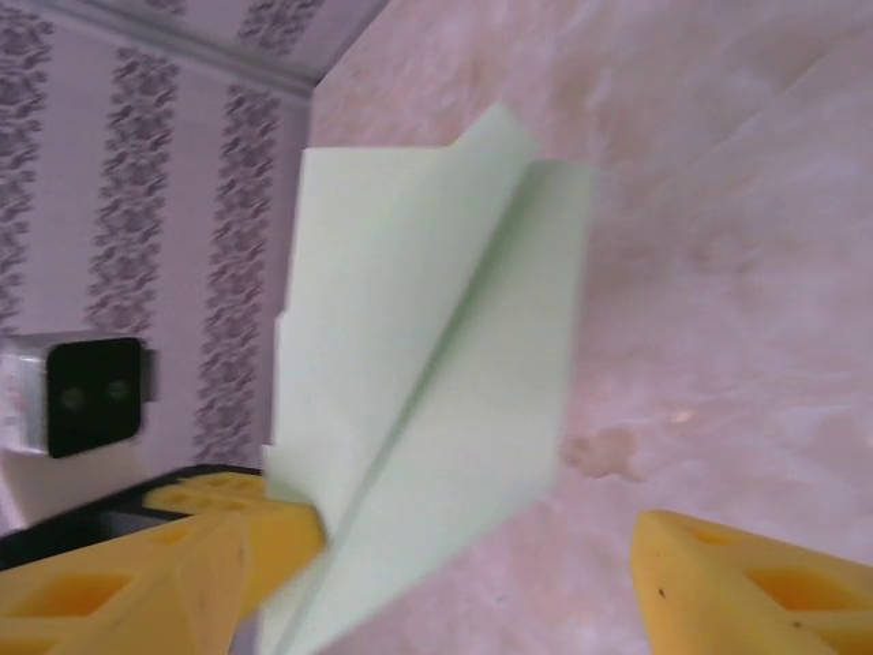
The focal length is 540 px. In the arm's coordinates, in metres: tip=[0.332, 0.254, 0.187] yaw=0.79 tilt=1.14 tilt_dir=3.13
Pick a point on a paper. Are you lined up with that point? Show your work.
Paper: pixel (426, 326)
Going straight down, the gripper lands at: (850, 502)
Error right in the picture ≈ -0.043 m
Error up in the picture ≈ 0.052 m
Picture right, in the arm's axes = (cos(yaw), sin(yaw)) = (cos(0.79), sin(0.79)) = (0.704, 0.710)
Picture up, in the arm's axes = (-sin(yaw), cos(yaw)) = (-0.710, 0.704)
Move = error right × picture right + error up × picture up = -0.043 × (0.704, 0.710) + 0.052 × (-0.710, 0.704) = (-0.067, 0.006) m
Target = tip + move = (0.332, 0.254) + (-0.067, 0.006) = (0.265, 0.260) m
Length of the move = √((-0.067)² + 0.006²) = 0.067 m
Lined up (within 0.02 m)? 0.067 ≥ 0.02, so no
